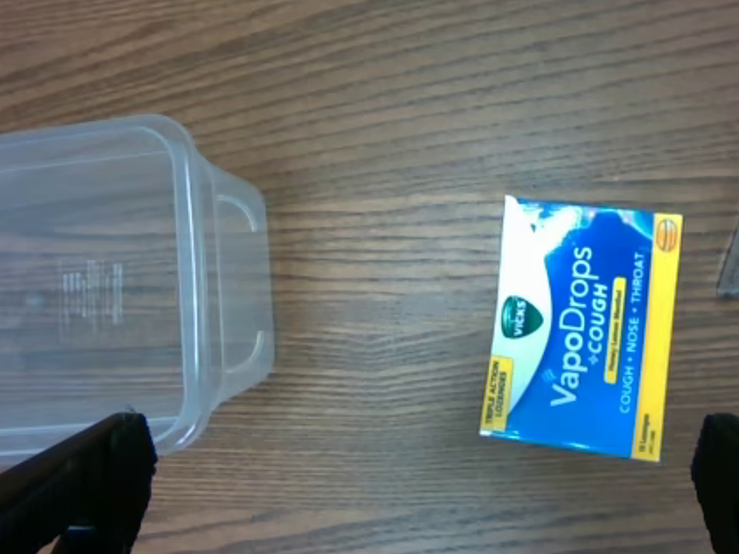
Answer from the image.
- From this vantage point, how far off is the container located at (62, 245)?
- 13.3 inches.
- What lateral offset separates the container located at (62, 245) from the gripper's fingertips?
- Left 8.4 inches.
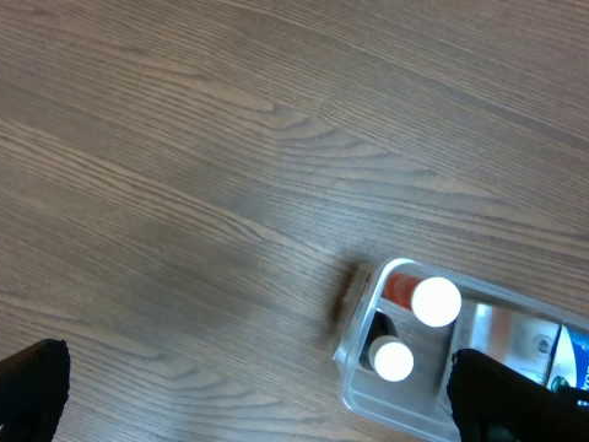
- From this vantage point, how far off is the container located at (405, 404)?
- 16.3 inches.
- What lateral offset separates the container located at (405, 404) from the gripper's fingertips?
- Right 6.1 inches.
